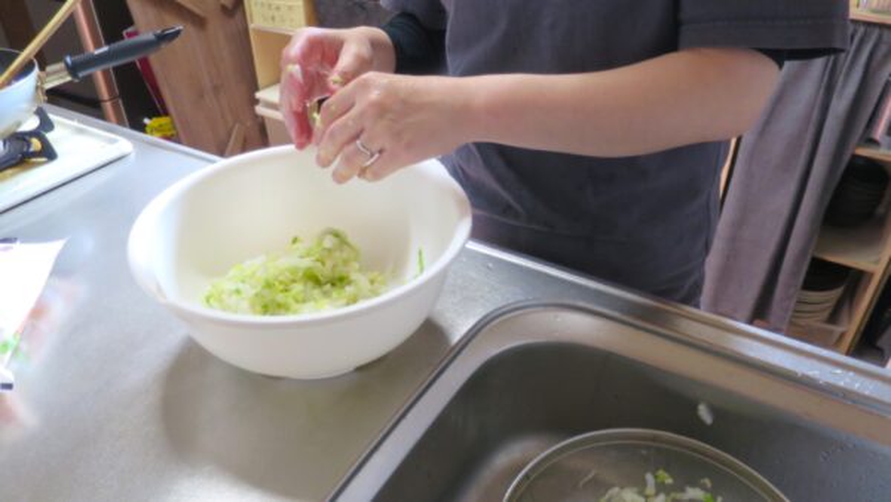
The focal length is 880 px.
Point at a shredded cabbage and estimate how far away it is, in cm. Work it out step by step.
Position in the image: (297, 279)
Edge pixels: (205, 294), (383, 275)
Size in pixels = sqrt((383 - 205)^2 + (294 - 275)^2) = 179 px
Physical size: about 15.3 cm
Depth = focal length * physical size / size in pixels = 880 * 15.3 / 179 = 75.2 cm
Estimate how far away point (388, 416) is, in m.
0.675
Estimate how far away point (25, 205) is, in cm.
94.6
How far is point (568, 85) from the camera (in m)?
0.696
